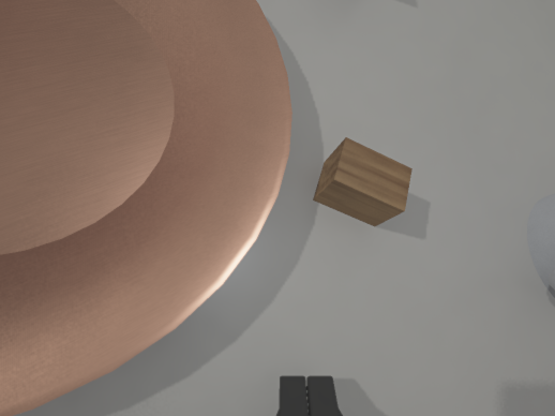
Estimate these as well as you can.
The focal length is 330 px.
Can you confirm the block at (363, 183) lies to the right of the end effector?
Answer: Yes.
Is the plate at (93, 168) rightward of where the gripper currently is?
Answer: No.
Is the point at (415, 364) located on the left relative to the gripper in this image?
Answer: No.
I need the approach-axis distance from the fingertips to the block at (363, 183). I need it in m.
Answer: 0.044
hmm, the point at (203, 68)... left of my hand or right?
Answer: left
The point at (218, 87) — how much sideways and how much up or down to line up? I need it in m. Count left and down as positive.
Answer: [0.039, -0.109]
